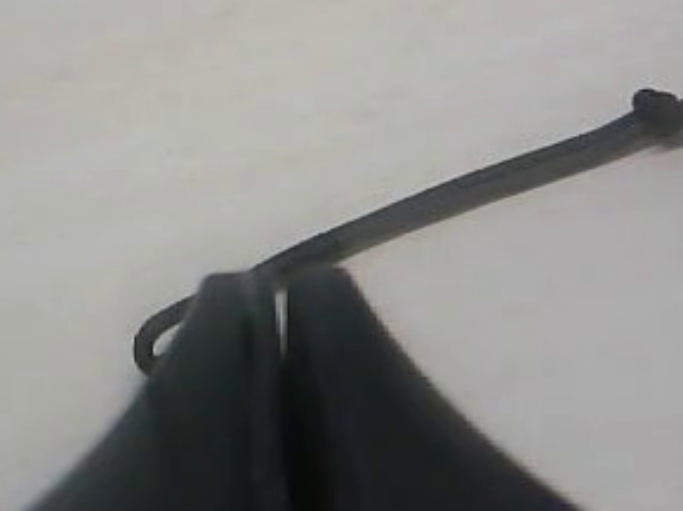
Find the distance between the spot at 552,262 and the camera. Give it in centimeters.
39.2cm
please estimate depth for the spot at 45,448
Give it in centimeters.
37.6cm
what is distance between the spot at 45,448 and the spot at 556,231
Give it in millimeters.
183mm
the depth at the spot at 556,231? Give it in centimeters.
40.2cm
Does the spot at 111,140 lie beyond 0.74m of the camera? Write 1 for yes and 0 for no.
0
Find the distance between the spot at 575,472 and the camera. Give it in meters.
0.331m
